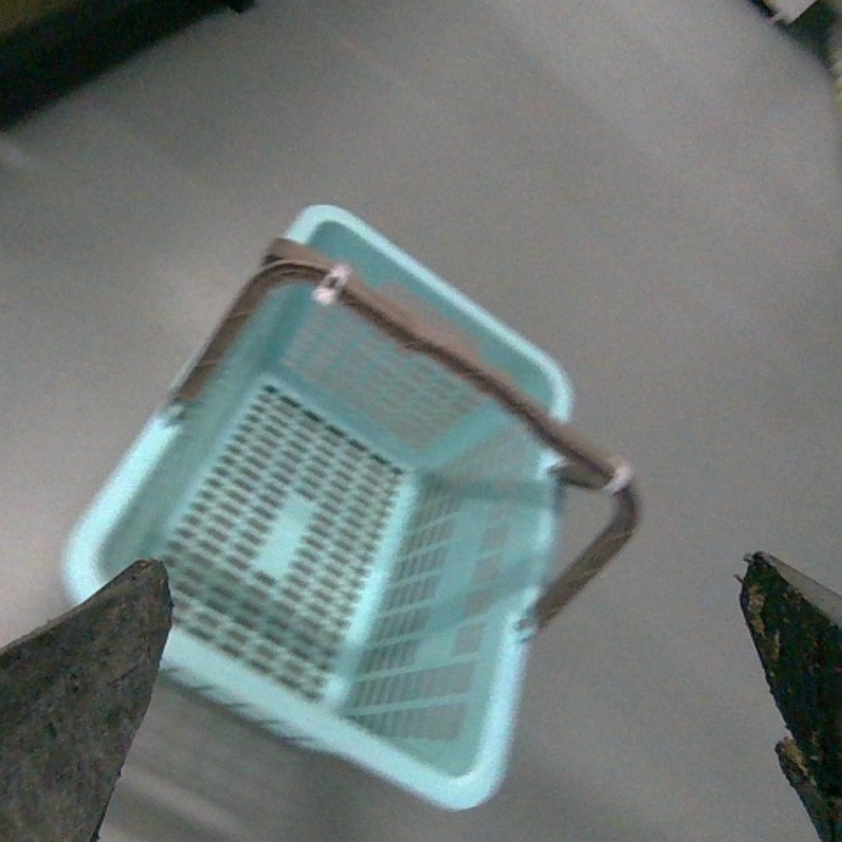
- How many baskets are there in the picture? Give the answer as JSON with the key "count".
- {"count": 1}
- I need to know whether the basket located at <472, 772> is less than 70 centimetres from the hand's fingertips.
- yes
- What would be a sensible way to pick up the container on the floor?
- Lift it by its brown handles
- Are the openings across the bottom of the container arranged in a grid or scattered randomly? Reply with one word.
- Grid
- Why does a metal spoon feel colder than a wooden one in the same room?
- Metal conducts heat away from your hand faster than wood does.
